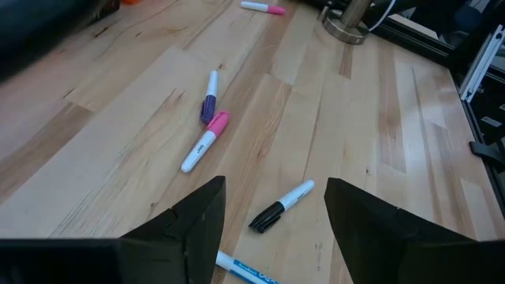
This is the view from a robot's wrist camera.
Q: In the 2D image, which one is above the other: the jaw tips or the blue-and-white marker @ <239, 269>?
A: the jaw tips
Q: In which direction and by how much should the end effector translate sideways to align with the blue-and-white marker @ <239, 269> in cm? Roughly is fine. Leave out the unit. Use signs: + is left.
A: 2
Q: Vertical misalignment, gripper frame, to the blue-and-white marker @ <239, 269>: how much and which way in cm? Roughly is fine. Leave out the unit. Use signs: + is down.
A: 10
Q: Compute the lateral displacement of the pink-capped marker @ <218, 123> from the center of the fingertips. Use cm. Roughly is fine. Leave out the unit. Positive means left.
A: 5
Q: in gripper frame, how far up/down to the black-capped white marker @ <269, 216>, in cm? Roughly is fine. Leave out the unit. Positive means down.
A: 8
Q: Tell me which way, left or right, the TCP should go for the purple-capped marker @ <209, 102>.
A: left
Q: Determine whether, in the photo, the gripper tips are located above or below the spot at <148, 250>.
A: above
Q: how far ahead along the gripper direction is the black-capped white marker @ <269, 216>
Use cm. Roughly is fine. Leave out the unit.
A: 10
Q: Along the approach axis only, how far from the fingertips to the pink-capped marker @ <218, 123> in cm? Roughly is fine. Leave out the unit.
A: 17
